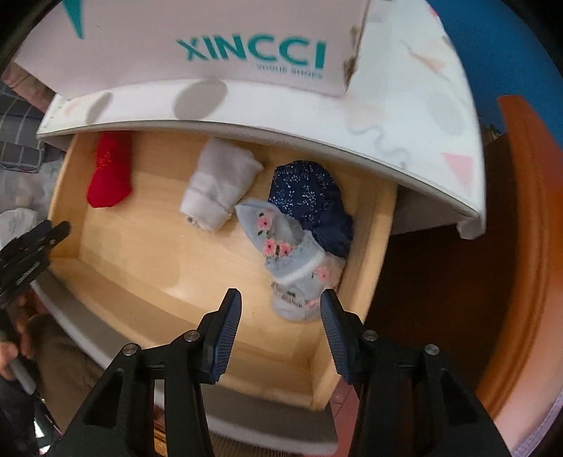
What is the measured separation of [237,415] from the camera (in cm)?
13.0

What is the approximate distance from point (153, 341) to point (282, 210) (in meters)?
0.19

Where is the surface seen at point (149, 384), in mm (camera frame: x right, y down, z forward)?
(-48, 54, 55)

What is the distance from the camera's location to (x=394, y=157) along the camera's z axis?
9.4 centimetres

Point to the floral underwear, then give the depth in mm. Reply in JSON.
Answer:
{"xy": [292, 267], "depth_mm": 189}

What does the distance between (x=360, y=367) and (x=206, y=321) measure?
0.06 meters

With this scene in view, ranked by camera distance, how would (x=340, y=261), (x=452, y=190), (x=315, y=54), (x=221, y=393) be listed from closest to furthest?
(x=315, y=54)
(x=452, y=190)
(x=221, y=393)
(x=340, y=261)

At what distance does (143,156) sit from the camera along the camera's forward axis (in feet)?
0.85

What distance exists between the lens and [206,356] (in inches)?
2.52

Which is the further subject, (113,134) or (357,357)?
(113,134)

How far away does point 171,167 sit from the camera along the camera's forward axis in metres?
0.26

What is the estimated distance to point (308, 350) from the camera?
8.90 inches

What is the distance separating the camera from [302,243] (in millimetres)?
193

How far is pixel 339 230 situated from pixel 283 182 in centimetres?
7.1

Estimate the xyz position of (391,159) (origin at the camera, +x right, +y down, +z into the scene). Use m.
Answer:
(0.056, -0.039, 0.094)

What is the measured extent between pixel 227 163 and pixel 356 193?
0.466ft

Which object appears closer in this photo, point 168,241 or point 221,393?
point 221,393

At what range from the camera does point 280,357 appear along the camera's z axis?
225 millimetres

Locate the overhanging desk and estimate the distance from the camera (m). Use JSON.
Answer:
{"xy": [405, 116], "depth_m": 0.092}
